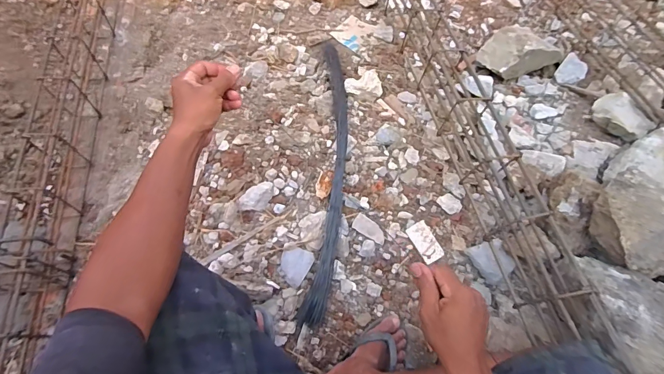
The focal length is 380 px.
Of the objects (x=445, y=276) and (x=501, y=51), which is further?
(x=501, y=51)

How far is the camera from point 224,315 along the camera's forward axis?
48.9 centimetres

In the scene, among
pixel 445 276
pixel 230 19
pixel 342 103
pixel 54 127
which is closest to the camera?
pixel 445 276

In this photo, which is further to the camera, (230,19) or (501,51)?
(230,19)

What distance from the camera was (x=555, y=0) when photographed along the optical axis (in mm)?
1311

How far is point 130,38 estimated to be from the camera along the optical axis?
50.83 inches

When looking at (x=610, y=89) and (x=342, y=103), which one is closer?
(x=342, y=103)

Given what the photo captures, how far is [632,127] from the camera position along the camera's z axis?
102.7 centimetres

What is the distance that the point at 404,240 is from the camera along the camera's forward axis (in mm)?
903

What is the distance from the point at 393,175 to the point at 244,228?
394 mm

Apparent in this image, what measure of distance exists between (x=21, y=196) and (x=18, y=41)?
0.515 metres

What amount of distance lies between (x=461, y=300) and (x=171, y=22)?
1278 millimetres

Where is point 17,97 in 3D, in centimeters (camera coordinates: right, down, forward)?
(-90.3, -25.6, 108.4)

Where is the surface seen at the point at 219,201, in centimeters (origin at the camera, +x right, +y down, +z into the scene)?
(-27.4, 3.6, 92.2)

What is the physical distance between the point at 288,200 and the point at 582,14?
3.871ft

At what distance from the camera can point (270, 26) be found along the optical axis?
1.232 metres

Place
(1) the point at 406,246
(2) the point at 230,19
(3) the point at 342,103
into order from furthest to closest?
(2) the point at 230,19
(3) the point at 342,103
(1) the point at 406,246

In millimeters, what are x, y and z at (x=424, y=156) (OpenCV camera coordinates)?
(245, -80, 1000)

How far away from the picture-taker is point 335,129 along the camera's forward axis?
38.91 inches

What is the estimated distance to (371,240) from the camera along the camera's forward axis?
2.915ft

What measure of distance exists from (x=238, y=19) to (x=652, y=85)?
125.3cm

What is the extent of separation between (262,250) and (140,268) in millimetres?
482

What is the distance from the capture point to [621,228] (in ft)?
2.444
